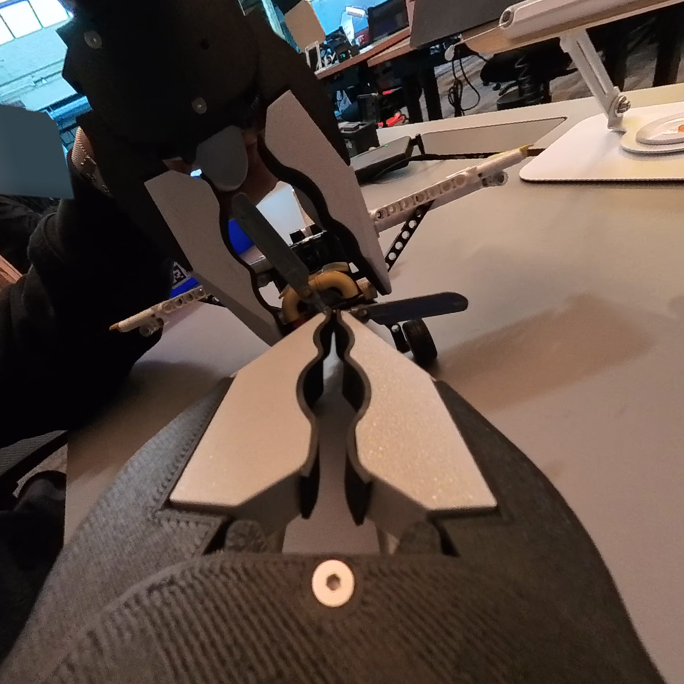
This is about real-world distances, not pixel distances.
The spot at 667,69 lies at a distance from the spot at 221,436 of about 2.161 m.
Of the spot at 629,193 and the spot at 577,152, the camera is farther from the spot at 577,152.
Seen from the camera, the spot at 431,439 lies at a depth of 0.078 m.
A string stretched from the spot at 577,152 to the spot at 431,439 would measure 0.434 m.
Between the spot at 221,436 and the spot at 210,262, the more distant from the lens is the spot at 210,262.
The scene depth at the spot at 342,543 is 0.173 m.
The range from the camera to the spot at 667,69 is 1.400 m.
